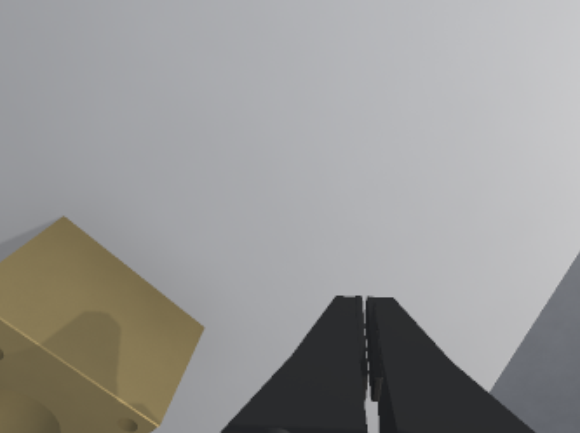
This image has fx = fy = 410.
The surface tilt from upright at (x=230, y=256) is 90°.
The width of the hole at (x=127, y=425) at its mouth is 1.0 cm.
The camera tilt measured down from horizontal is 61°.
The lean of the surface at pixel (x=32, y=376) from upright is 90°.
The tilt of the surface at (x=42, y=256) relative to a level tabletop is 90°.
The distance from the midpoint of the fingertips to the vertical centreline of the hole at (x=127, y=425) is 14.5 cm.
